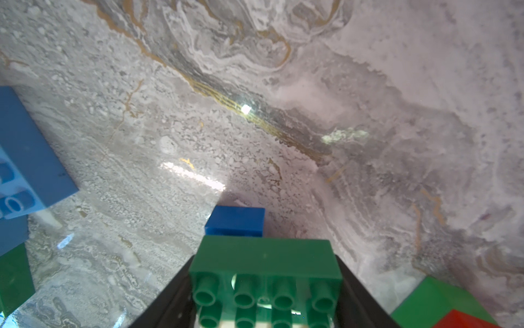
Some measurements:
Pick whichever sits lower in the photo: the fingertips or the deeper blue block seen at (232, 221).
the fingertips
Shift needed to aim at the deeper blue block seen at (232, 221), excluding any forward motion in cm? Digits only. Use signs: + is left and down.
[2, -1]
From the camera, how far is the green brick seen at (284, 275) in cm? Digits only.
7
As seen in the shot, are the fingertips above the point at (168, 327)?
yes
